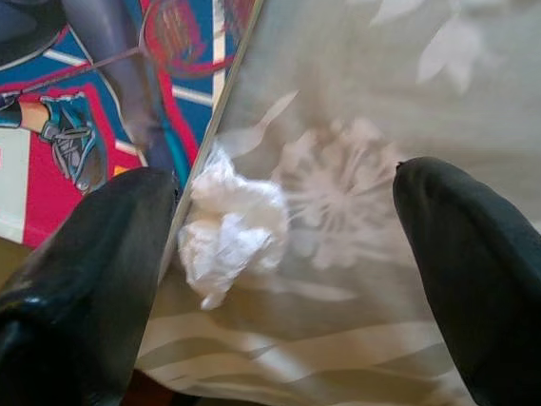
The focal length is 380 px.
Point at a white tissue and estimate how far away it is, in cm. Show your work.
Location: (233, 235)
Edge pixels: (194, 289), (261, 181)
Size in pixels = √((261 - 194)² + (289 - 181)²) = 127 px
Real size ≈ 5.1 cm
Depth = focal length × real size / size in pixels = 380 × 5.1 / 127 = 15.3 cm
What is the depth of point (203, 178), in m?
0.146
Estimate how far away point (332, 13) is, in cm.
15.8
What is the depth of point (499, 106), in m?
0.151
